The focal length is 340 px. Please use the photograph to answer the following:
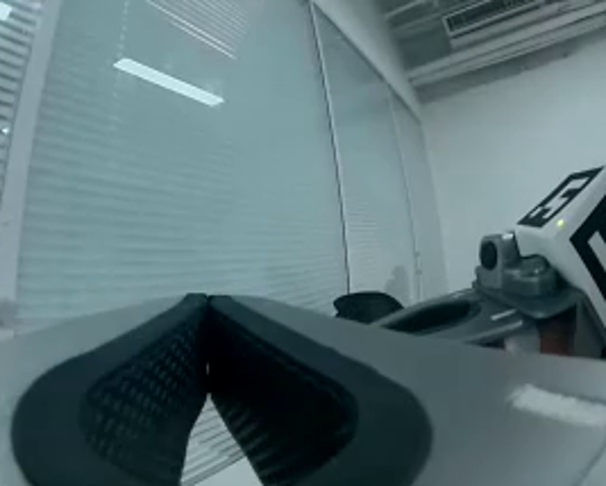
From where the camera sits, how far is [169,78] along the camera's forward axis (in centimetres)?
63.0

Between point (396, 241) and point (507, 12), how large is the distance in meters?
2.175

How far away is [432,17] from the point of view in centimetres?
274.6

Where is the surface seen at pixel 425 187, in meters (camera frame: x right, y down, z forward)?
(0.985, -0.405, 2.794)

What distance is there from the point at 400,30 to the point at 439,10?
0.432 metres

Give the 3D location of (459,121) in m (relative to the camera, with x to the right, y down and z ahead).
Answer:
(1.512, -1.041, 3.114)

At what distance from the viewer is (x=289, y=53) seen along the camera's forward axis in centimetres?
110.7

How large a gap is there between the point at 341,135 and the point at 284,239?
25.37 inches

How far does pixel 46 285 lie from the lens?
16.63 inches

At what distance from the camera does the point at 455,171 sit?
3.122 metres

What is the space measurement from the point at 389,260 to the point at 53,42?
162.2 cm

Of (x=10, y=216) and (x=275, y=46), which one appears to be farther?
(x=275, y=46)

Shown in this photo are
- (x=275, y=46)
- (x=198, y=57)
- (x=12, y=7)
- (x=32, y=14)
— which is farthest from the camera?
(x=275, y=46)

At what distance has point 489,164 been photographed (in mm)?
3009

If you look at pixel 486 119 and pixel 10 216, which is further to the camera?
pixel 486 119

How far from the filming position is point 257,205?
2.872 feet

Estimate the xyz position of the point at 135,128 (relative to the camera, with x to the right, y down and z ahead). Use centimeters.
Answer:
(-30.7, -20.4, 55.6)

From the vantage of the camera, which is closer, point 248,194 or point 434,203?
point 248,194

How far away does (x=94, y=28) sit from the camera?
0.463 meters

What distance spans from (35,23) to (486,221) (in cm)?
334.0

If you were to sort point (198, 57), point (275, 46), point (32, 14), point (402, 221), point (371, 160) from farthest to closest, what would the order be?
point (402, 221) → point (371, 160) → point (275, 46) → point (198, 57) → point (32, 14)

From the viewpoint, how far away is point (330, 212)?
122.9cm

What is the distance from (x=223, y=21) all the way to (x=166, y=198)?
56.3 cm
